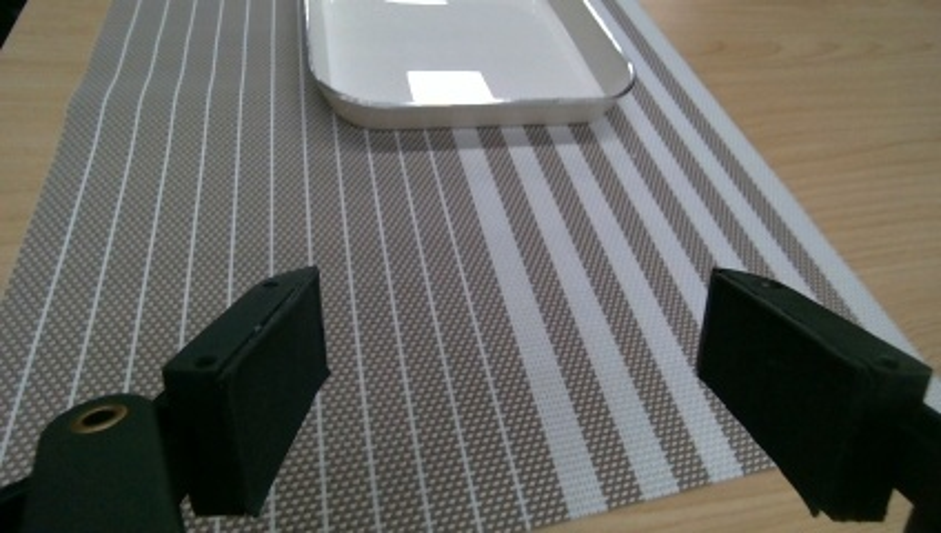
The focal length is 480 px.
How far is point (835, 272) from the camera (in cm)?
19.7
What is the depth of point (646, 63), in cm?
27.2
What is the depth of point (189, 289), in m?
0.15
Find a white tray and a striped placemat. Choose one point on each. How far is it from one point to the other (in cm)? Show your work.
White tray: at (427, 63), depth: about 23.9 cm
Striped placemat: at (518, 247), depth: about 18.1 cm
Difference across the image: about 10.2 cm
Depth difference = 23.9 - 18.1 = 5.8 cm
Straight-line distance = sqrt(difference across the image^2 + depth difference^2) = sqrt(10.2^2 + 5.8^2) = 11.7 cm
